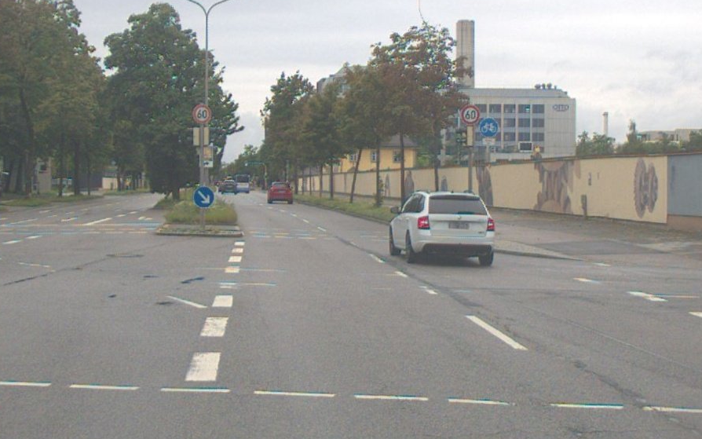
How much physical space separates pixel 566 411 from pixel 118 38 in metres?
66.0

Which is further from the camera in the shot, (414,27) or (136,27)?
(136,27)

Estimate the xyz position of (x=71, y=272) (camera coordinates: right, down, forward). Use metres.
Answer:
(-4.72, 0.84, 21.26)

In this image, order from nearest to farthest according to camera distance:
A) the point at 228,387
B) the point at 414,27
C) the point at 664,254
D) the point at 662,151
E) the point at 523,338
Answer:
1. the point at 228,387
2. the point at 523,338
3. the point at 664,254
4. the point at 662,151
5. the point at 414,27

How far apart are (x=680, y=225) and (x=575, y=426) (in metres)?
30.8

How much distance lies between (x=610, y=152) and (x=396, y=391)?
36.0m

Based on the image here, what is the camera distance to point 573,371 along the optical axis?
35.8 ft

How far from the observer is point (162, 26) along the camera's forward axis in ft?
238

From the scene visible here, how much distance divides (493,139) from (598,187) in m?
7.89

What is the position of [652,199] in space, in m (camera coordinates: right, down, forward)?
(9.47, -0.59, 40.24)

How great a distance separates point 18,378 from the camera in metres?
9.79

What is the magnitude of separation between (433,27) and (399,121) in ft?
24.4

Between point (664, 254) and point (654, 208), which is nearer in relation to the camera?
point (664, 254)

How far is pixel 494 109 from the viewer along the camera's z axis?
130 feet

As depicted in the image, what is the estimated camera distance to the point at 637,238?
35.0 meters

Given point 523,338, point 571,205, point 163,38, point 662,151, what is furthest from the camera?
point 163,38

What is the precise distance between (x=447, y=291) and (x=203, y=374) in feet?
29.5

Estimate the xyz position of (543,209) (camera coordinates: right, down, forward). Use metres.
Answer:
(8.15, -0.41, 53.95)

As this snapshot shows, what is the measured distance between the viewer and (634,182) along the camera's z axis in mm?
42158

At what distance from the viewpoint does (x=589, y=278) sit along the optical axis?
22689 mm

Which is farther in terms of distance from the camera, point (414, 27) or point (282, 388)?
point (414, 27)

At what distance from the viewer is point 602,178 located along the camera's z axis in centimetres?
4557

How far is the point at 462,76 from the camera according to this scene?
44.6 metres
